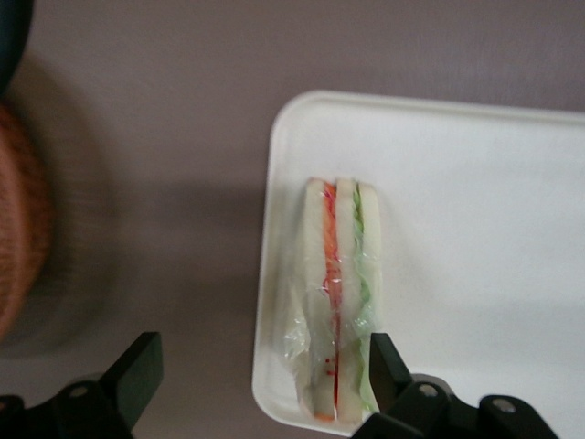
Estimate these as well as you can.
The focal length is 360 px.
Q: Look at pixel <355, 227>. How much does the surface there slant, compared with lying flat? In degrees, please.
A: 53
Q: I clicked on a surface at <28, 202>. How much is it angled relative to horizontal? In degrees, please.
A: 62
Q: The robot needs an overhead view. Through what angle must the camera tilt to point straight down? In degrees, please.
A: 15
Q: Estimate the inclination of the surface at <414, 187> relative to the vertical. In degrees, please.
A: 90
